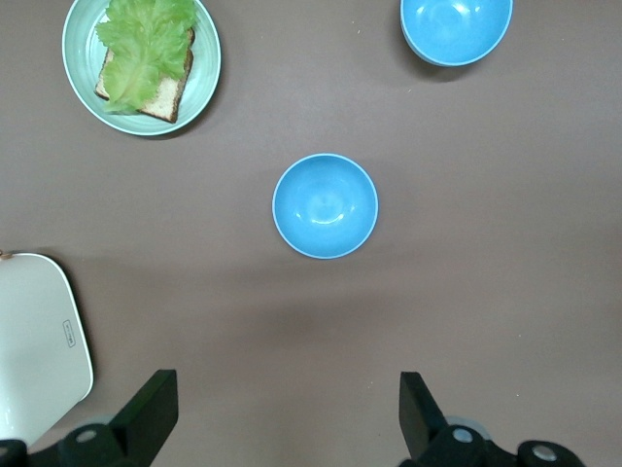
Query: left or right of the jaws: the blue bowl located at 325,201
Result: right
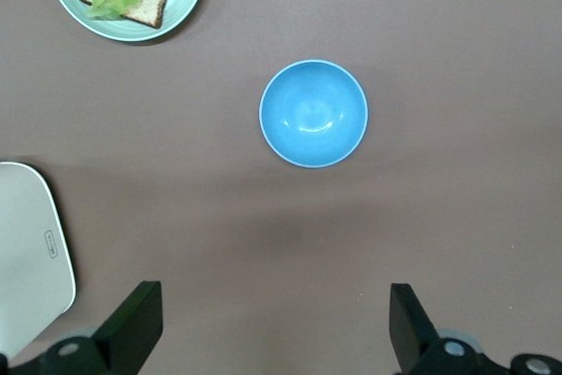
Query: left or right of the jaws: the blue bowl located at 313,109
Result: right
